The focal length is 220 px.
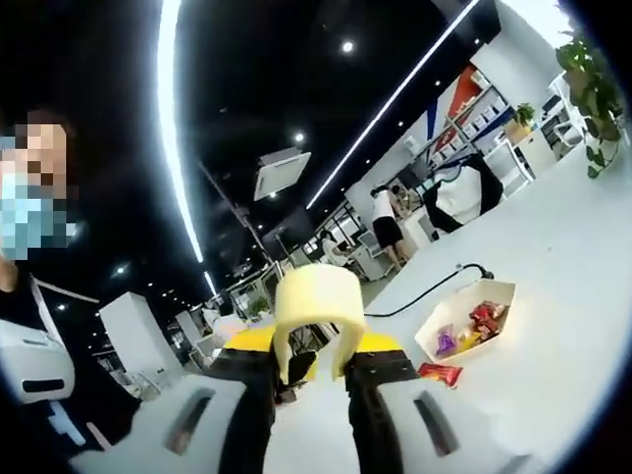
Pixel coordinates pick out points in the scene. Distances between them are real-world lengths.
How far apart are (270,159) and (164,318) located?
198.09 inches

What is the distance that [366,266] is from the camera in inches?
169.93

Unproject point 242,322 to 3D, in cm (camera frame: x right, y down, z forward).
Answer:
(-102.7, 120.3, 270.9)

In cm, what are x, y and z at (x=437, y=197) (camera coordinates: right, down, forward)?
(66.9, -21.5, 102.9)

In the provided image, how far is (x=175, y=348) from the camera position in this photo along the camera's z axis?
420.9 centimetres

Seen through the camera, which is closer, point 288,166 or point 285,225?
point 285,225

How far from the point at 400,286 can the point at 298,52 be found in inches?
97.84

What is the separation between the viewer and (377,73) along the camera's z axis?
2.539m

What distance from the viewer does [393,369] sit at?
0.065m

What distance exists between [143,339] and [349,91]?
6271 millimetres

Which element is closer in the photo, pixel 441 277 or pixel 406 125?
pixel 441 277

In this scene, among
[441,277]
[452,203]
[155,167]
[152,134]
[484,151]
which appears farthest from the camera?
[484,151]

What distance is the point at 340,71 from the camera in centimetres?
227.4

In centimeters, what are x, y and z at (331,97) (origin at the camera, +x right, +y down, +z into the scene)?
(24.3, -206.6, 269.0)

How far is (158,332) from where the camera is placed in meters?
4.034

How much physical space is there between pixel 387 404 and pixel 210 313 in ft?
11.673

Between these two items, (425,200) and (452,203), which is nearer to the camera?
(452,203)

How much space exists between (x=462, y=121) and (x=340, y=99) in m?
2.780

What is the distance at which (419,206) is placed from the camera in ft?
12.453

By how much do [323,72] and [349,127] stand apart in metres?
1.512

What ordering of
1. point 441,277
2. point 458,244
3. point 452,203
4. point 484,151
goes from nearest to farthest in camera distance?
1. point 441,277
2. point 458,244
3. point 452,203
4. point 484,151

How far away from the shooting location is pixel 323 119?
3.076 m

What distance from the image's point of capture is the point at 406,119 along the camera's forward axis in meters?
4.300
